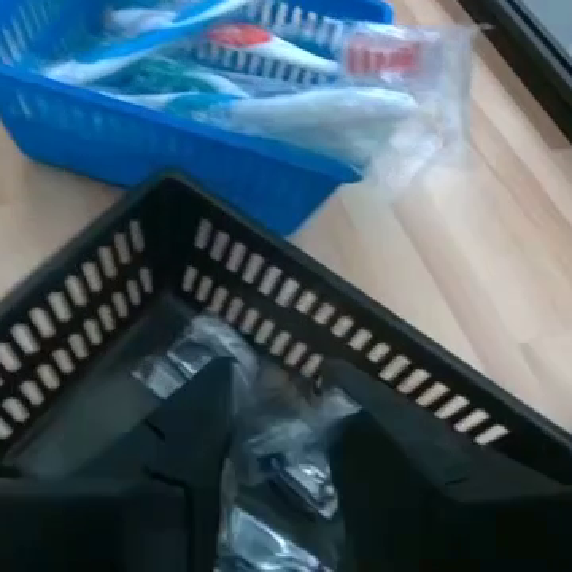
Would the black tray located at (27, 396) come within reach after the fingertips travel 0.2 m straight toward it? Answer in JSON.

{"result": true}

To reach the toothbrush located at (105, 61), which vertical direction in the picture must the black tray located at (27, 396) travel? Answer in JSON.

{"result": "up"}

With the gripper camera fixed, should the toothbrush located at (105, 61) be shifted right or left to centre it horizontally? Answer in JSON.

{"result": "right"}

